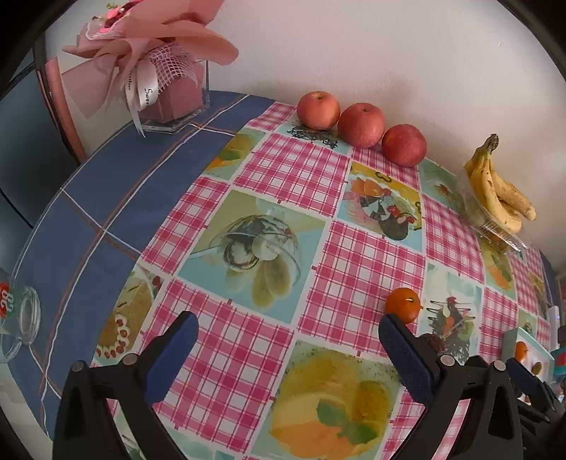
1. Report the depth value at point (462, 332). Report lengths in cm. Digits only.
18.6
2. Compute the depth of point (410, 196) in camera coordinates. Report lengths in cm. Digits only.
27.1
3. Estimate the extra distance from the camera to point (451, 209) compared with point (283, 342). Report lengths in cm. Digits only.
11.1
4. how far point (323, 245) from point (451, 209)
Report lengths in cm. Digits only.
25.5
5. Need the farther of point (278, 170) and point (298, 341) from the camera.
point (278, 170)
